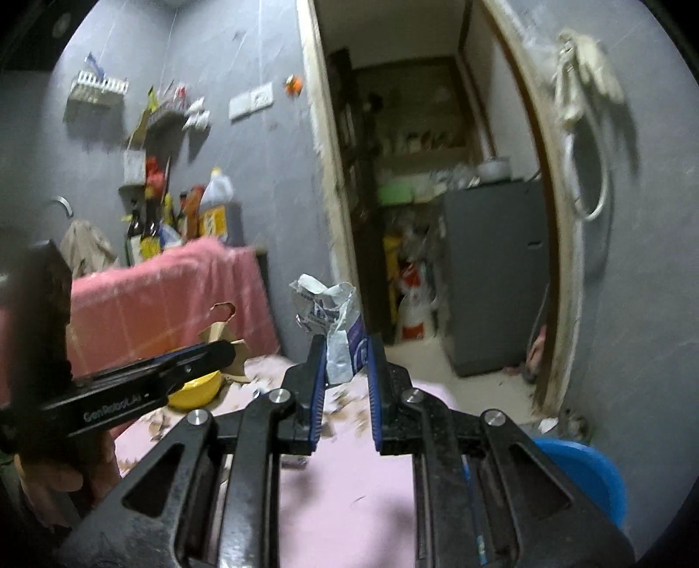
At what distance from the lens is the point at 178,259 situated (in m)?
0.47

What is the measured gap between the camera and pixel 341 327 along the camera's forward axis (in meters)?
0.12

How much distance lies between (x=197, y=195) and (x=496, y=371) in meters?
1.44

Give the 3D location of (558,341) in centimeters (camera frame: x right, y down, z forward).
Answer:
(70.6, 20.9, 66.2)

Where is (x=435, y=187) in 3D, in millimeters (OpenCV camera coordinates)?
(685, -686, 1870)

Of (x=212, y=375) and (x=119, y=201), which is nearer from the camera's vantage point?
(x=212, y=375)

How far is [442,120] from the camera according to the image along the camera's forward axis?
1.68 meters

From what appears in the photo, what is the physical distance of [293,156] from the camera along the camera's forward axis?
73.4cm

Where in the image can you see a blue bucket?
(581,476)

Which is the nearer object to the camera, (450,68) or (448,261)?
(448,261)

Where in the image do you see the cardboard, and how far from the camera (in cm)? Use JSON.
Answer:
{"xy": [221, 328], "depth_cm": 17.1}

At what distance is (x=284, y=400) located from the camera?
76 millimetres

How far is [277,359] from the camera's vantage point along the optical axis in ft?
1.68

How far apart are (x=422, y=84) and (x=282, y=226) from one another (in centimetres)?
180.4

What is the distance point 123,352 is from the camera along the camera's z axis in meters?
0.32

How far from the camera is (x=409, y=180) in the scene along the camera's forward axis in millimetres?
1901

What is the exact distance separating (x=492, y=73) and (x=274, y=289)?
164.3 cm

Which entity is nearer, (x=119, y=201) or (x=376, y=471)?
(x=376, y=471)

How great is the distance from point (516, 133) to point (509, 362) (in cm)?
116.6
